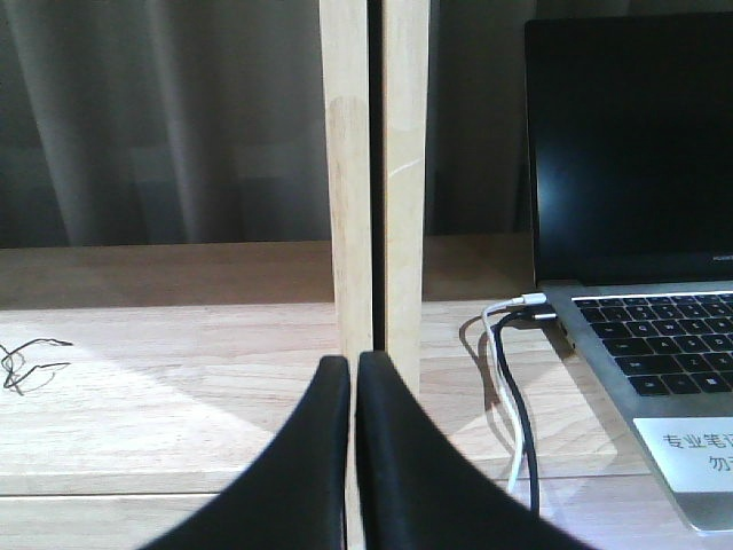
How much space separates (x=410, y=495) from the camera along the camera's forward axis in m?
0.069

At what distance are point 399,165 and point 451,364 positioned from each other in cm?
19.3

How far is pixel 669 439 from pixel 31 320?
459 millimetres

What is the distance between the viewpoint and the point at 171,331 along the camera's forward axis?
0.440m

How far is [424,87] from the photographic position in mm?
231

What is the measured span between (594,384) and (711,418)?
6.5 centimetres

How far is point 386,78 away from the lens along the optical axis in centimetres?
22.8

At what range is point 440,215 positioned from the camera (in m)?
0.649

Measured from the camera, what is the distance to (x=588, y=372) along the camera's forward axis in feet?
1.243

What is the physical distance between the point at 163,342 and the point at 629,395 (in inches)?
12.58

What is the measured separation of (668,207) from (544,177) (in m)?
0.103

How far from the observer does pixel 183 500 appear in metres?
0.324

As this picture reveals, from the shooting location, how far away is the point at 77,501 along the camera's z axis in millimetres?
323

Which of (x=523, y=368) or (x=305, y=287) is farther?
(x=305, y=287)

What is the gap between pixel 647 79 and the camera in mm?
467

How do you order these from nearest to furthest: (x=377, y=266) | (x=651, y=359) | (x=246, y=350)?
(x=377, y=266)
(x=651, y=359)
(x=246, y=350)

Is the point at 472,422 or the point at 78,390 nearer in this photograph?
the point at 472,422

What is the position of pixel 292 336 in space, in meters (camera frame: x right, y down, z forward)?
(-0.046, 0.064, 0.427)

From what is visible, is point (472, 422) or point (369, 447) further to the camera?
point (472, 422)

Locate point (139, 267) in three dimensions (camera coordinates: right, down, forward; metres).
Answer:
(-0.204, 0.015, 0.545)

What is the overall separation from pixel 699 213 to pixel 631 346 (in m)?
0.158

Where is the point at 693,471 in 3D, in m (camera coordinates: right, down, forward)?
(0.174, 0.112, 0.292)

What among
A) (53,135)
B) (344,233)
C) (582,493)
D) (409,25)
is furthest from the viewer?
(53,135)
